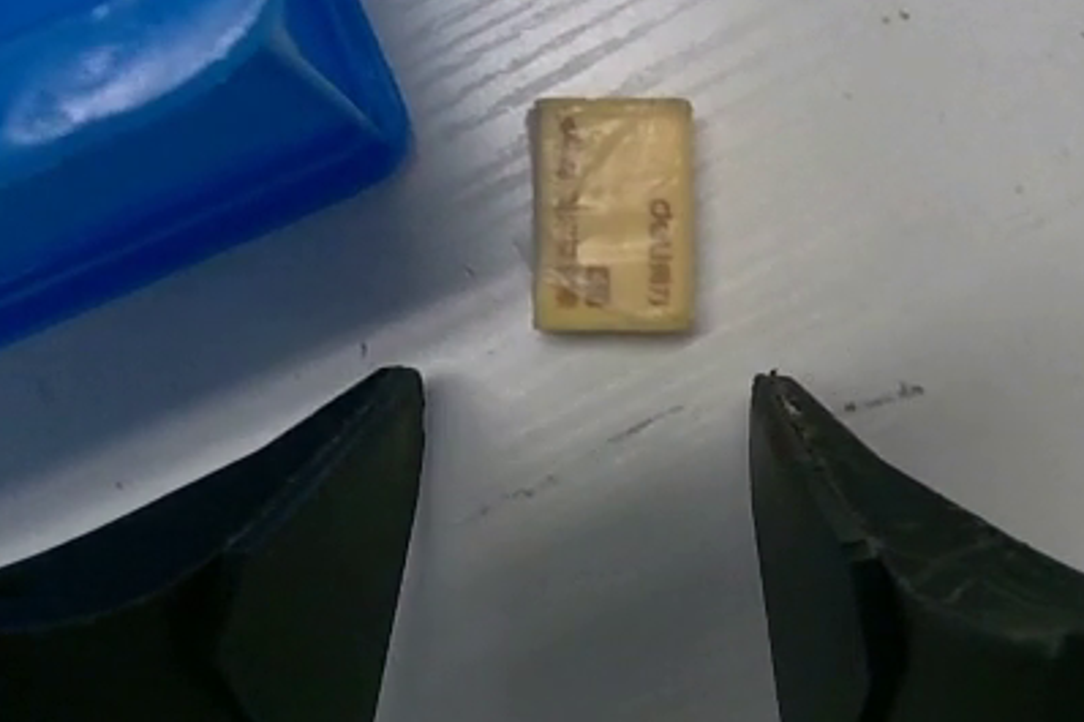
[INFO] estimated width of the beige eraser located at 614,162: 2.1 cm
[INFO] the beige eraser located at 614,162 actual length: 3.2 cm
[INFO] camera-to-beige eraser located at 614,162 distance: 14.8 cm
